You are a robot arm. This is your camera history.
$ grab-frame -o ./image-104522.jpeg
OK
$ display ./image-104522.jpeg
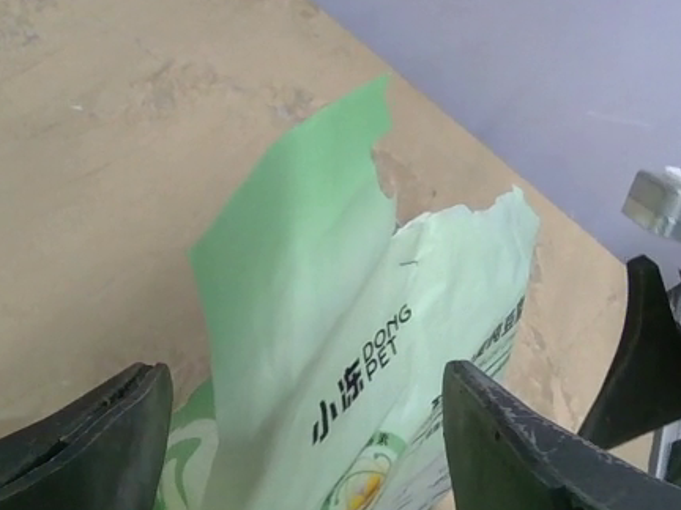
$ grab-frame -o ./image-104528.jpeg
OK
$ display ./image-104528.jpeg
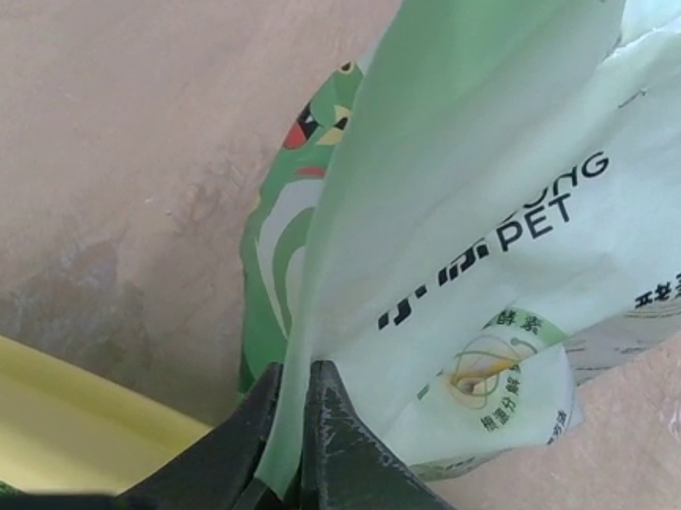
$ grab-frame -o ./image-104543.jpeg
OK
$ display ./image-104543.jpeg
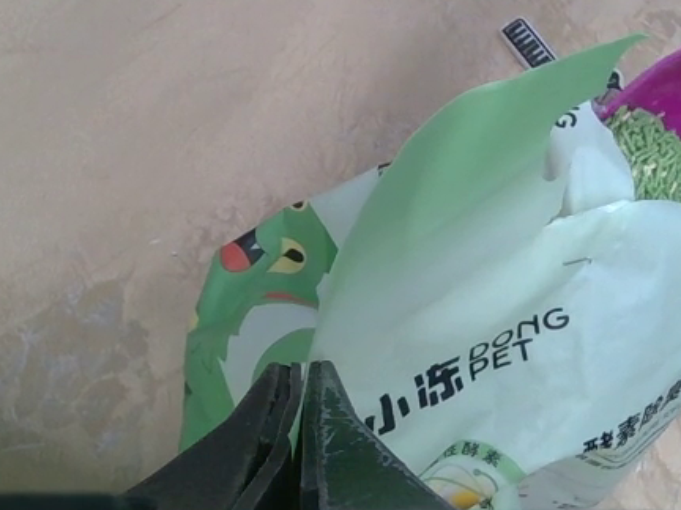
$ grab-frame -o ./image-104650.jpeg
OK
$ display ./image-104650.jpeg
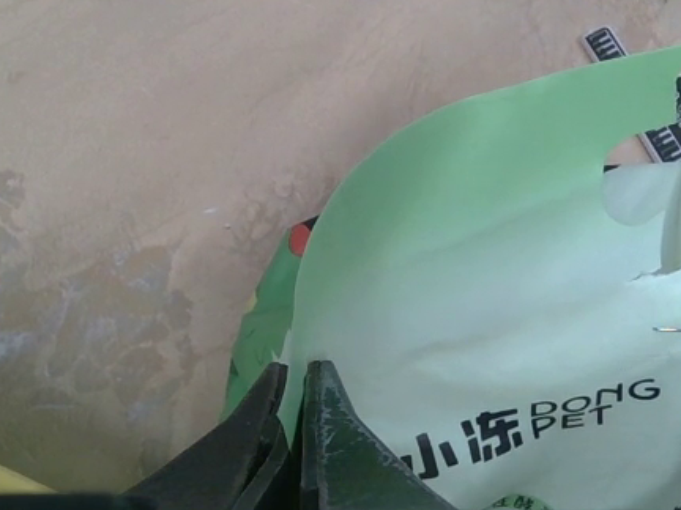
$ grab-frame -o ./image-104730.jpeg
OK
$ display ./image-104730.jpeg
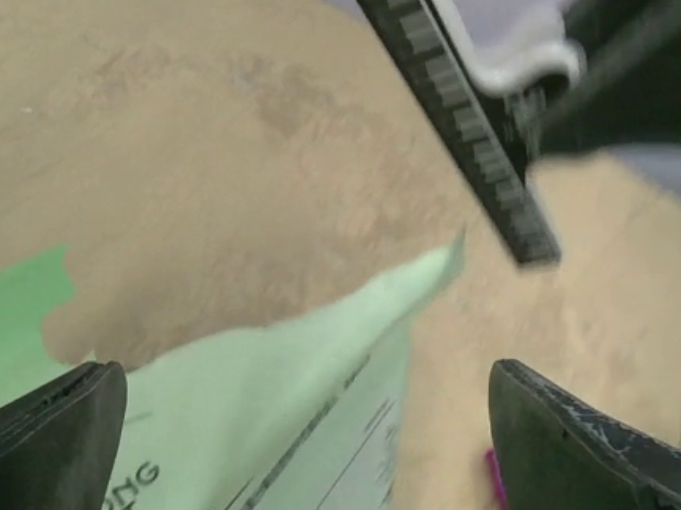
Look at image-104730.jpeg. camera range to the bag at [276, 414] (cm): 23.6
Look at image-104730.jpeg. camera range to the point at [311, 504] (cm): 27.9
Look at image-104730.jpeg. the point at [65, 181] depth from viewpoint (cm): 48.0
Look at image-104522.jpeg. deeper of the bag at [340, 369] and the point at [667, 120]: point at [667, 120]
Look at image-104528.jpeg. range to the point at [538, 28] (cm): 14.1
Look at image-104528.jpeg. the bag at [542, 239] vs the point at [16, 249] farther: point at [16, 249]
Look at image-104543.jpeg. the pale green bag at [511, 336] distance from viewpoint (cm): 18.3
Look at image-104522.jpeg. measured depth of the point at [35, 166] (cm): 45.4
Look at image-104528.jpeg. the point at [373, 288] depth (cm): 14.5
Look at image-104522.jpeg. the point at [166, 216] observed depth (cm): 48.6
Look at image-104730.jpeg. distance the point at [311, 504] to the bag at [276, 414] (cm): 6.5
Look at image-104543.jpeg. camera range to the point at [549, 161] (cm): 17.9
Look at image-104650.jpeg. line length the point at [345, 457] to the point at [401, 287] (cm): 6.4
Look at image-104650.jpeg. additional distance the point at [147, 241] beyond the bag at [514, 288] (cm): 19.3
